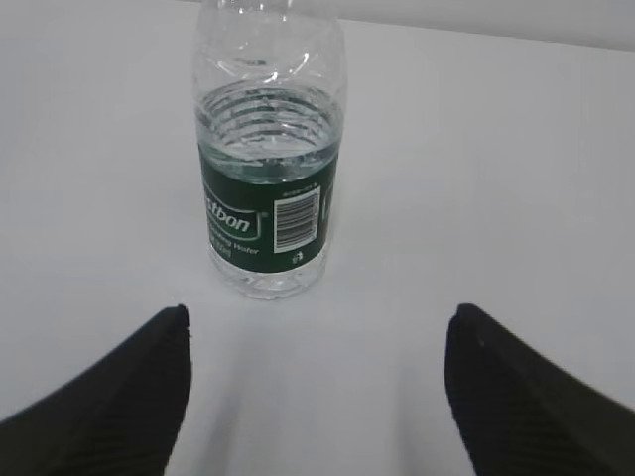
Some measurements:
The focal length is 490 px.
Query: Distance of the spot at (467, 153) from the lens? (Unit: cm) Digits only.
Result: 33.9
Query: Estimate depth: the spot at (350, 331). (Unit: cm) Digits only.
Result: 22.8
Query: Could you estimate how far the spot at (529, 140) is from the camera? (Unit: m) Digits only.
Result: 0.355
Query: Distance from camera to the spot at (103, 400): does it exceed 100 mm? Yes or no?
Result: No.
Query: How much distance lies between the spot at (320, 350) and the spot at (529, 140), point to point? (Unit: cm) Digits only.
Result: 23.4
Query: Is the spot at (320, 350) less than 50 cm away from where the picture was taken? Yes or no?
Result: Yes.
